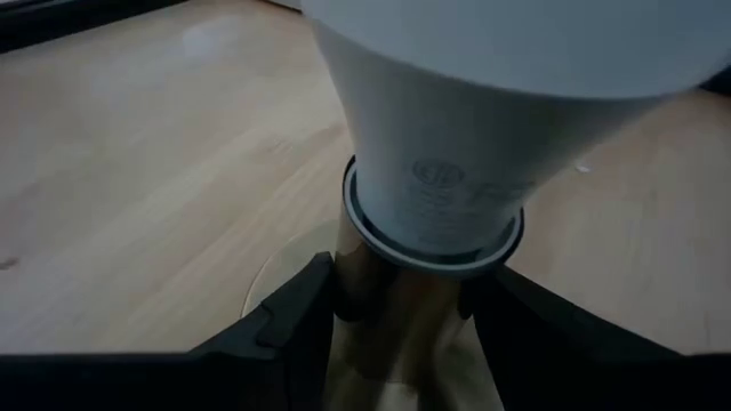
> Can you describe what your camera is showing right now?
A large white object that looks like a light bulb sits in a round, metal-rimmed holder between dark gripper fingers, above a pale wooden surface.
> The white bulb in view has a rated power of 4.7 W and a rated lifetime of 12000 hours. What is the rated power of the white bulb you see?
4.7 W
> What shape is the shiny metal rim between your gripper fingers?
The metal rim is round, like a ring.
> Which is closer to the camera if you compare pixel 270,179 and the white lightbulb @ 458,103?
The white lightbulb @ 458,103, I think.
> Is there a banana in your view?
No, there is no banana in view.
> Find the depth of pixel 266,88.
Approximately 214 millimetres.
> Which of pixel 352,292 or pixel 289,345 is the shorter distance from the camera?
Pixel 289,345 is closer.
